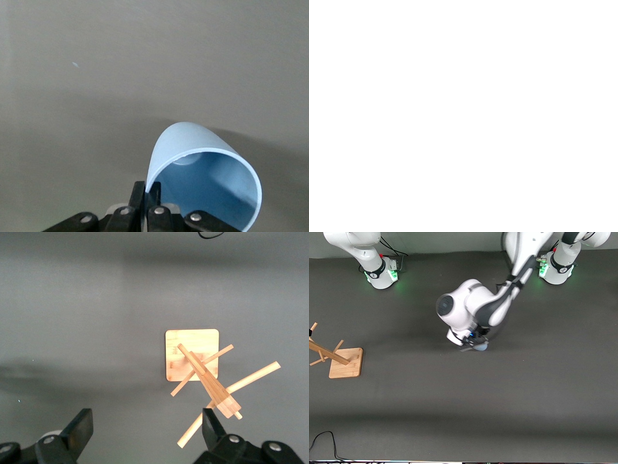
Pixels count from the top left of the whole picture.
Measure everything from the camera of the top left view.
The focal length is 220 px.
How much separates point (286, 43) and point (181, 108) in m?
0.138

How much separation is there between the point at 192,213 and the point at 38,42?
0.361 metres

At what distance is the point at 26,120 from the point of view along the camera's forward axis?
1.341 feet

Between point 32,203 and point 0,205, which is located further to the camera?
point 0,205

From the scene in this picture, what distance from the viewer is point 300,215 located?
0.853 feet

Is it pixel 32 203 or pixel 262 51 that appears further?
pixel 32 203

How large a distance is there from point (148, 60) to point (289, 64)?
0.165 meters

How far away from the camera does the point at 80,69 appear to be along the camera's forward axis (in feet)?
1.117

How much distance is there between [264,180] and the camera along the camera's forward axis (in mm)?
269

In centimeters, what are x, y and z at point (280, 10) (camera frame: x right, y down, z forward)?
(13.1, -11.0, 22.9)

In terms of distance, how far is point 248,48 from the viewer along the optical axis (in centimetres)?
24.7

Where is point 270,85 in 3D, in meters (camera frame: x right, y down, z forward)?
(0.130, -0.034, 0.246)

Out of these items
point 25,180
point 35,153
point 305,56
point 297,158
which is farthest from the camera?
point 25,180

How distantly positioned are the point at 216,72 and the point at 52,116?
277 mm

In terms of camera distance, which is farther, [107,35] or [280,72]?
[107,35]

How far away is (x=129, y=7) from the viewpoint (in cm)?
29.1

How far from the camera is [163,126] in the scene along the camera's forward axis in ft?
1.006

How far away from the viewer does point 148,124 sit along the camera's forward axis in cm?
31.5

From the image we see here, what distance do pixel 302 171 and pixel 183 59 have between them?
0.193m

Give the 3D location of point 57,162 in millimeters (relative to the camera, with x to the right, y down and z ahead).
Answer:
(-172, 82, 399)

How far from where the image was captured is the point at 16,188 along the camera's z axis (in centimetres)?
46.1

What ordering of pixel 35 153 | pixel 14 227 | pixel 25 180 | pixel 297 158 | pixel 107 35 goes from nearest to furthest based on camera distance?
pixel 297 158 → pixel 107 35 → pixel 35 153 → pixel 25 180 → pixel 14 227
